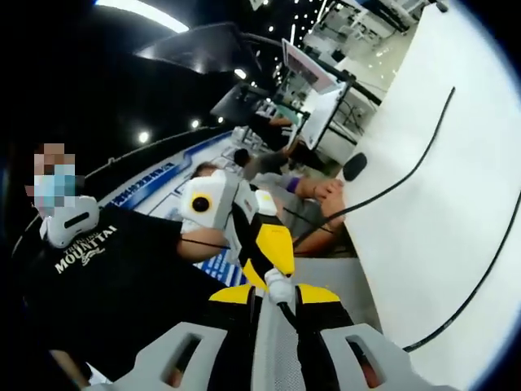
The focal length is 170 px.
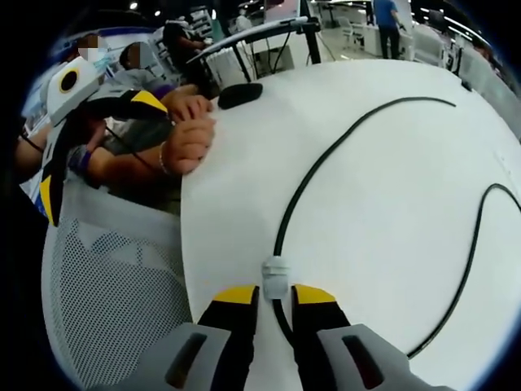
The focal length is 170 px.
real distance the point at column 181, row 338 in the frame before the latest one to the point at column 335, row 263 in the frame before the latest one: 365 millimeters
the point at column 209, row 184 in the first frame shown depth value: 189 millimeters
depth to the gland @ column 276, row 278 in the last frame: 127 millimeters
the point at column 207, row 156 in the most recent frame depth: 247 millimeters
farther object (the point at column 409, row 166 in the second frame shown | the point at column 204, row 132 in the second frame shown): the point at column 204, row 132 in the second frame shown
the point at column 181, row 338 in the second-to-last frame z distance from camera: 43 millimeters
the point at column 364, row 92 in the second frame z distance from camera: 238 millimeters
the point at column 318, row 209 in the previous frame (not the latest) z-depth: 698 millimeters
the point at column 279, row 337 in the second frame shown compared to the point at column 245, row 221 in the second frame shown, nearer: the point at column 279, row 337 in the second frame shown
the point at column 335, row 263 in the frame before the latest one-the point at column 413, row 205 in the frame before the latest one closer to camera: the point at column 413, row 205 in the frame before the latest one
